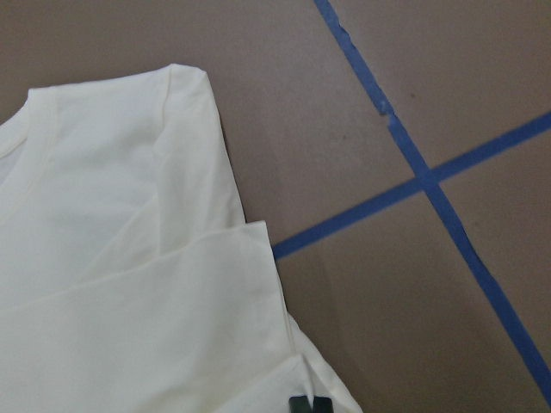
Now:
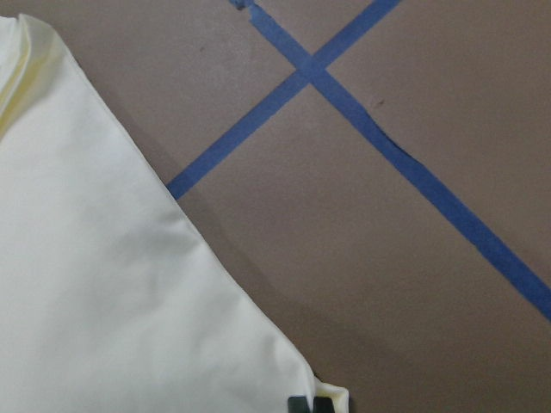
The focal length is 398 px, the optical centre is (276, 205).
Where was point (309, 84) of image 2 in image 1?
[422, 191]
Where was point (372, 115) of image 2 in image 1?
[466, 231]
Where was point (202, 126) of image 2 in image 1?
[330, 198]
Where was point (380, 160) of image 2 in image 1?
[465, 268]
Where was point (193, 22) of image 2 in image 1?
[341, 114]
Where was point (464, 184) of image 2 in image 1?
[525, 307]
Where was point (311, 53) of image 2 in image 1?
[429, 167]
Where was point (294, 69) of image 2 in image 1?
[413, 175]
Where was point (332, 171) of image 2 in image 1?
[424, 265]
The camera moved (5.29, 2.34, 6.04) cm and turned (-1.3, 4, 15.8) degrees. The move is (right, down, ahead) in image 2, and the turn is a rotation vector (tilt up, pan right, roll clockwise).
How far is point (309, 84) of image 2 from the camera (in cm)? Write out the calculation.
Same point in image 1: (422, 191)
Lens distortion: small
With the camera's turn undone = (422, 191) rotated by (1.3, -4, -15.8) degrees = (382, 148)
Parallax in x = 382 - 309 = 73 px
Pixels from centre = 382 - 276 = 106 px
Depth = (focal length * move right - pixels from centre * move ahead) / parallax = (398 * 5.29 - 106 * 6.04) / 73 = (2105.42 - 640.24) / 73 = 1465.18 / 73 = 20.1 cm
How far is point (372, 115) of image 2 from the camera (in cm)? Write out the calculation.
Same point in image 1: (466, 231)
Lens distortion: small
With the camera's turn undone = (466, 231) rotated by (1.3, -4, -15.8) degrees = (432, 174)
Parallax in x = 432 - 372 = 60 px
Pixels from centre = 432 - 276 = 156 px
Depth = (focal length * move right - pixels from centre * move ahead) / parallax = (398 * 5.29 - 156 * 6.04) / 60 = (2105.42 - 942.24) / 60 = 1163.18 / 60 = 19.4 cm
